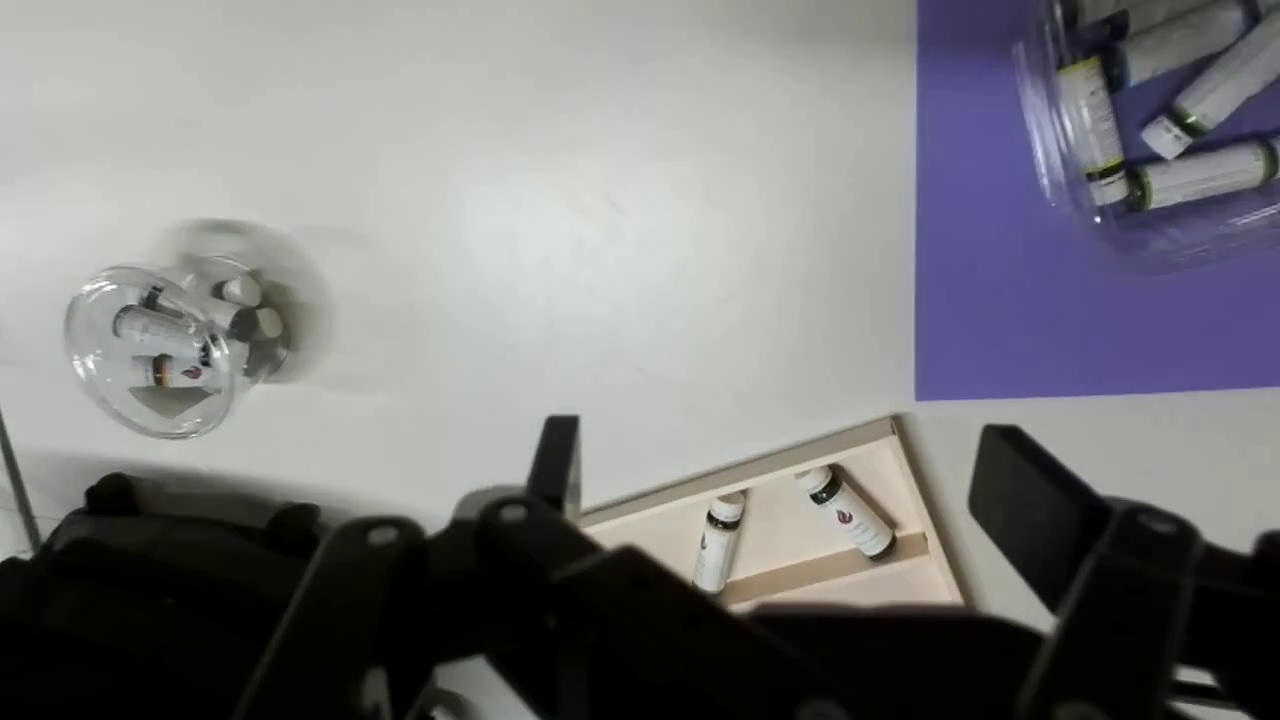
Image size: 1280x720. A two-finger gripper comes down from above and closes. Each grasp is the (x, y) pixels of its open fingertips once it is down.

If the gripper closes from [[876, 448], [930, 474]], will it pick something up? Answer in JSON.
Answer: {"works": false, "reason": "off_balance"}

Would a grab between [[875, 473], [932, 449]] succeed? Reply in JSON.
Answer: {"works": true}

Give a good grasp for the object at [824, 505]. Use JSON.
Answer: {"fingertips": [[761, 434], [770, 490]]}

